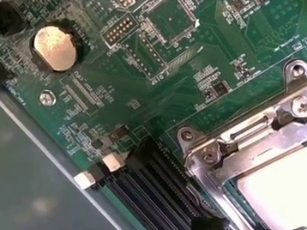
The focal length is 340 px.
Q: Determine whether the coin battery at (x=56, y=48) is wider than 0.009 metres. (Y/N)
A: Y
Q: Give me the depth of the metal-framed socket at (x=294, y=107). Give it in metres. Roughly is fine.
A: 0.14 metres or so.
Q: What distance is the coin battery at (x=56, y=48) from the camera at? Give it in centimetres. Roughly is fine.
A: Around 15 centimetres.
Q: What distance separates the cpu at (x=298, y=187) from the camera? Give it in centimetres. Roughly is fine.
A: The cpu at (x=298, y=187) sits about 15 centimetres away.
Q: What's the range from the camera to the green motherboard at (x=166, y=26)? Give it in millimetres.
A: It's about 139 millimetres away.
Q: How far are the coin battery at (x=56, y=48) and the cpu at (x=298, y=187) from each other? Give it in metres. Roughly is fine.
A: I get 0.12 metres.
